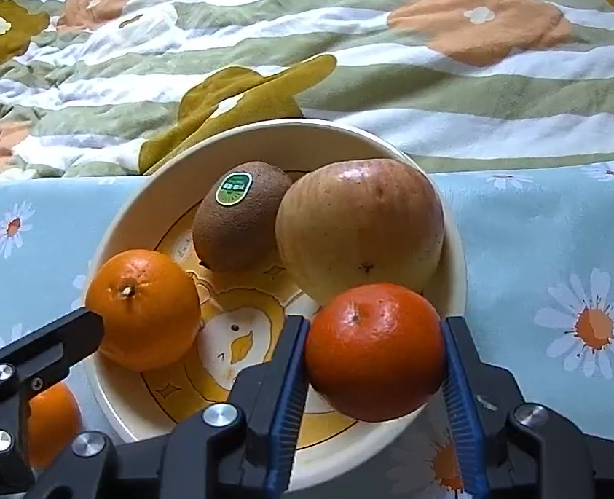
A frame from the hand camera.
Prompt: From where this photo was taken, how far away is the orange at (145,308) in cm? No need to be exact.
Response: 19 cm

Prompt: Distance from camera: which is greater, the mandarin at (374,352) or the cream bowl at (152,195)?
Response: The cream bowl

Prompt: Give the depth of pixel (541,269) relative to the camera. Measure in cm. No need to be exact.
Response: 21 cm

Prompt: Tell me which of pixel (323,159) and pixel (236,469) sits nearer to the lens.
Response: Pixel (236,469)

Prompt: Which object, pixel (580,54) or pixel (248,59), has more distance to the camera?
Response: Pixel (248,59)

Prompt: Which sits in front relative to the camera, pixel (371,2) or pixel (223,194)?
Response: Pixel (223,194)

